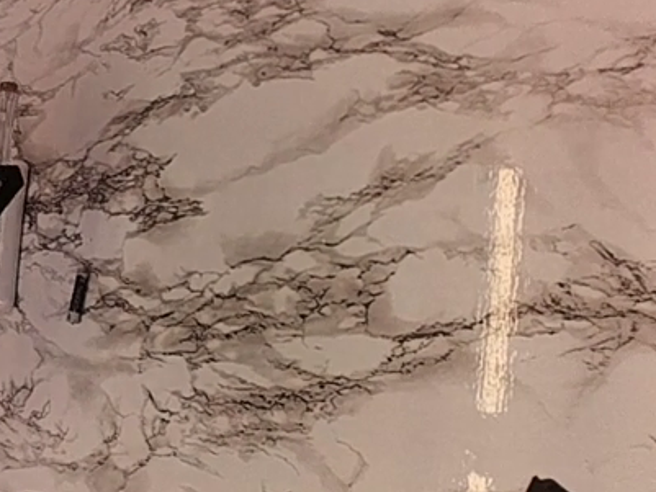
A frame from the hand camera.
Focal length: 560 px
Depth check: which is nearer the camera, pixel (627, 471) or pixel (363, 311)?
Pixel (627, 471).

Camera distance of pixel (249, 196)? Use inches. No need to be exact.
About 15 inches.

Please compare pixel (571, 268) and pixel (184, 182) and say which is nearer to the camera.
Pixel (571, 268).

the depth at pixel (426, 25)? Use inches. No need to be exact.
About 14 inches.

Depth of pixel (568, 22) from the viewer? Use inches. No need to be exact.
About 13 inches.

